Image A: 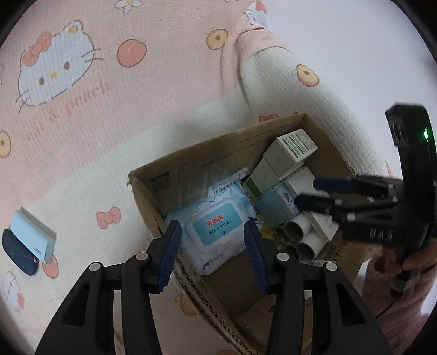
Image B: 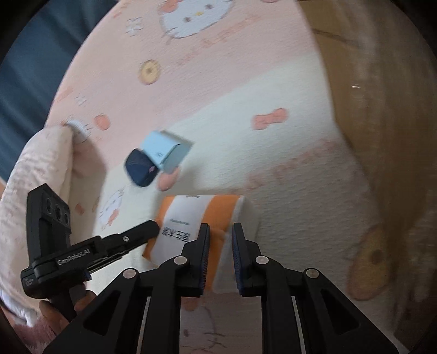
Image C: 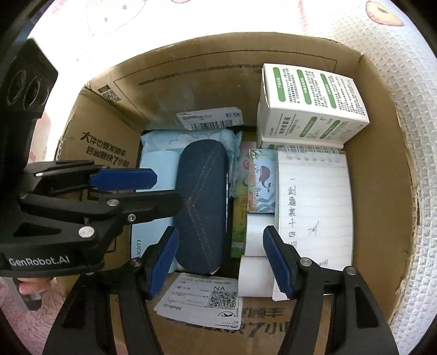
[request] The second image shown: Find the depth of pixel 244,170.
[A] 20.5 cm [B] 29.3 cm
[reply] [A]
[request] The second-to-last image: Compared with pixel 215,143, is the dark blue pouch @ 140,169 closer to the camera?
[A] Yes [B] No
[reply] [B]
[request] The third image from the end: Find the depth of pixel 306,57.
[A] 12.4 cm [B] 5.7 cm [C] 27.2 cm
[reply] [C]
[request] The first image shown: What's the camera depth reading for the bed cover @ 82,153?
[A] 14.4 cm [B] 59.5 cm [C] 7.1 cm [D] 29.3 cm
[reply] [D]
